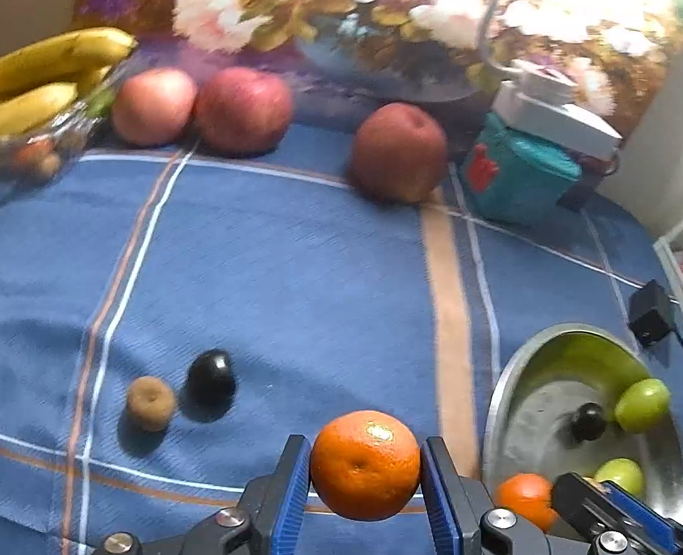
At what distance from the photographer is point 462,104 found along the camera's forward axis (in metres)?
0.332

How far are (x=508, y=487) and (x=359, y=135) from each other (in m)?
0.261

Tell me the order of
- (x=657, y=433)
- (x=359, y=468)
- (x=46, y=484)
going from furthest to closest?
(x=657, y=433)
(x=46, y=484)
(x=359, y=468)

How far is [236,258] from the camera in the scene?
23.4 cm

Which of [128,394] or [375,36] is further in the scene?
[375,36]

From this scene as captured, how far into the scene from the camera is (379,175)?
0.280 m

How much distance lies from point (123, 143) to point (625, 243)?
589 millimetres

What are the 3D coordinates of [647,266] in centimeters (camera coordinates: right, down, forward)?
(42.7, -3.7, 41.1)

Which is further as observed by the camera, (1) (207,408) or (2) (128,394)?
(1) (207,408)

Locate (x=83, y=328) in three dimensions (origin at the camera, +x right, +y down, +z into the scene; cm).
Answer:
(-14.8, 2.2, 18.1)

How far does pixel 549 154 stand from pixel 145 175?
0.322 metres

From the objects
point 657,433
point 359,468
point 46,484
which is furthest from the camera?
point 657,433

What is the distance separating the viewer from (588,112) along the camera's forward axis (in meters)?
0.285

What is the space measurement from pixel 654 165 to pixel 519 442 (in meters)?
0.513

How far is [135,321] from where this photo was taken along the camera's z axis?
7.62 inches

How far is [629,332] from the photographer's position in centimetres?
31.1

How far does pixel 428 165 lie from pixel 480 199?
85mm

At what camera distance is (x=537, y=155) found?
27.5cm

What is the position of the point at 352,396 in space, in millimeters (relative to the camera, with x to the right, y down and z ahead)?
(6, 64, 198)

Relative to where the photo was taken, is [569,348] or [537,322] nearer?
[569,348]

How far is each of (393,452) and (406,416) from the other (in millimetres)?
101

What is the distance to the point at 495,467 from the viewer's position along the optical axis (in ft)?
0.536

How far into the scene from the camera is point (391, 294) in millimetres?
245
